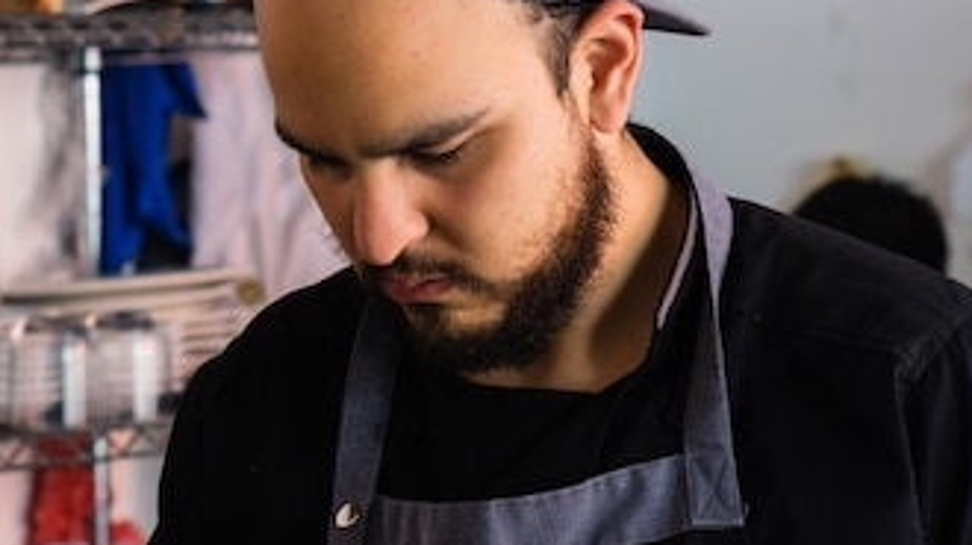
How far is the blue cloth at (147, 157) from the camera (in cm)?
359.8
